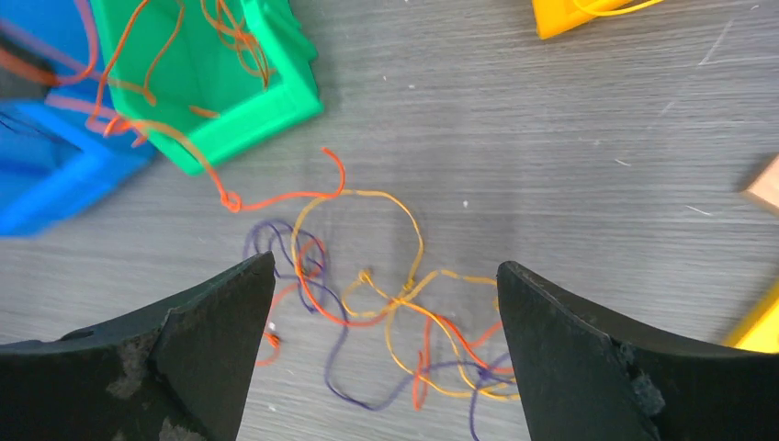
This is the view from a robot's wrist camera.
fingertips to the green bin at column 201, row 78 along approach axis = 22 cm
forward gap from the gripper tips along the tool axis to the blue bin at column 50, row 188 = 14 cm
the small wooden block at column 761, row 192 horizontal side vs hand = right
